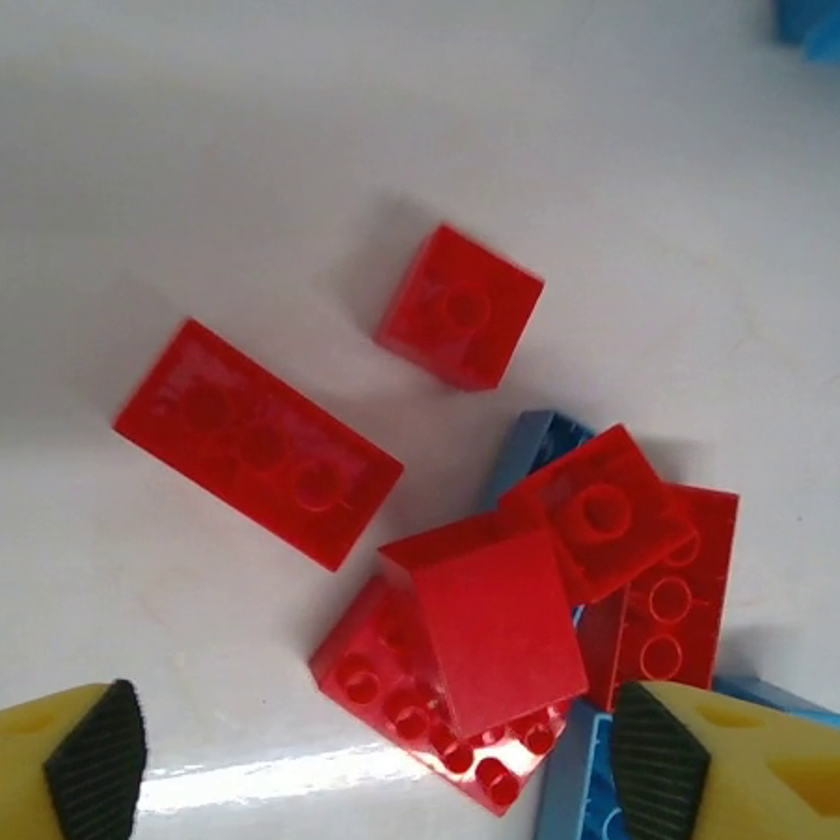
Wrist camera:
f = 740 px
Suppose the arm on whichever side of the frame is closer handles the red lego at x=211, y=414. Is that the left-side arm?
=> yes
In the camera image, is it false that the blue brick at x=542, y=436 isn't on the red lego at x=211, y=414's right?
=> yes
